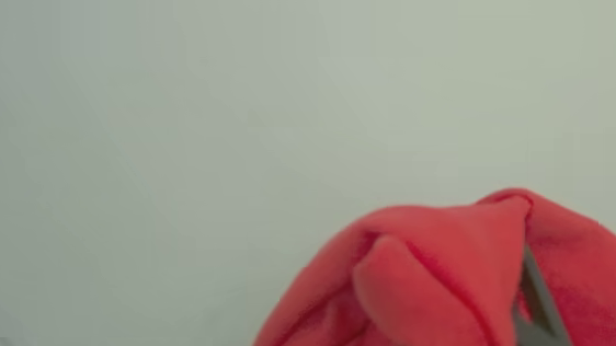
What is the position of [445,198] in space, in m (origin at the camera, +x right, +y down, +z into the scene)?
(0.166, 0.029, 0.655)

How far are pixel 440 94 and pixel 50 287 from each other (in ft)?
1.84

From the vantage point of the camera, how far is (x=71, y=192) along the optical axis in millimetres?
747

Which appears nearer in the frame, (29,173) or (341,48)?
(341,48)

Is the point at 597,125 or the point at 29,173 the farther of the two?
the point at 29,173

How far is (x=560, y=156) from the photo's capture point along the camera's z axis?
65.6 centimetres

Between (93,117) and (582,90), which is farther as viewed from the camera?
(93,117)

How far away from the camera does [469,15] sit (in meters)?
0.62

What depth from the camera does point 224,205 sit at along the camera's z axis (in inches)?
28.86

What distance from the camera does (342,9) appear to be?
0.64 metres

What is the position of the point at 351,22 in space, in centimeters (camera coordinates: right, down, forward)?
(5.1, -16.9, 64.1)

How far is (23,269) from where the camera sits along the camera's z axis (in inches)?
31.05

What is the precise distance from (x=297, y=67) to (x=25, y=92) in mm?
302

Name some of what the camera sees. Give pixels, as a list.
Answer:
- red cloth (436,286)

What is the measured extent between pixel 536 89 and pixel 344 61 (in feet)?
0.76

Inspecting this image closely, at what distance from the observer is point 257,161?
710mm

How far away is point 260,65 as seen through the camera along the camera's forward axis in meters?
0.67

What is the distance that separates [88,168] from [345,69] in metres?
0.33
